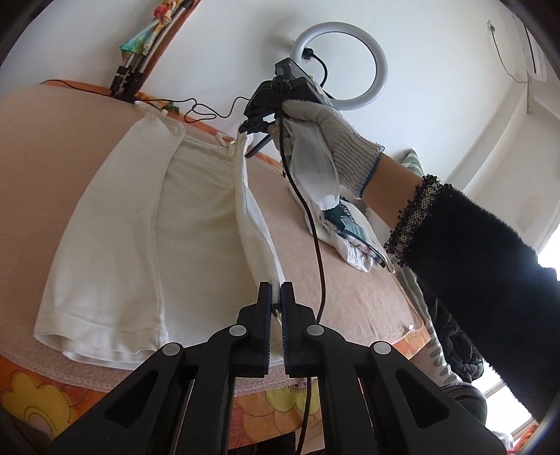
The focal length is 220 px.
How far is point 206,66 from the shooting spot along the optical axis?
0.414 m

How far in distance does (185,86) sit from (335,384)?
0.632m

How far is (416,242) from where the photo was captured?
0.172 m

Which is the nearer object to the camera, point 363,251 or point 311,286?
point 311,286

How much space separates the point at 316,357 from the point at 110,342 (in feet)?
0.398

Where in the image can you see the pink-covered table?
[52,140]

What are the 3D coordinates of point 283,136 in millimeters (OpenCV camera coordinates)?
(9, -117, 244)

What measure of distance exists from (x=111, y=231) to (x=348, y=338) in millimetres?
288

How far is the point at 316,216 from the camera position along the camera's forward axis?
0.409m

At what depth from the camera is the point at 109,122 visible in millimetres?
245

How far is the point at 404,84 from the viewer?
55.7 centimetres

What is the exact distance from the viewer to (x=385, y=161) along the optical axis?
19.4 centimetres

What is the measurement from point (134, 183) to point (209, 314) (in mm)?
161

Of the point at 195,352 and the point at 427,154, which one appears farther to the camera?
the point at 427,154

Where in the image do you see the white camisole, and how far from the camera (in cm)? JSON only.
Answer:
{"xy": [195, 210], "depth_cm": 23.5}

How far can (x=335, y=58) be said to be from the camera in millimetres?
465

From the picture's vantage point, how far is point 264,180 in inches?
18.18

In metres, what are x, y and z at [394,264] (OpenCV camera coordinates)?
(0.445, 0.122, 0.711)

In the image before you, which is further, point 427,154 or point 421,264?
point 427,154
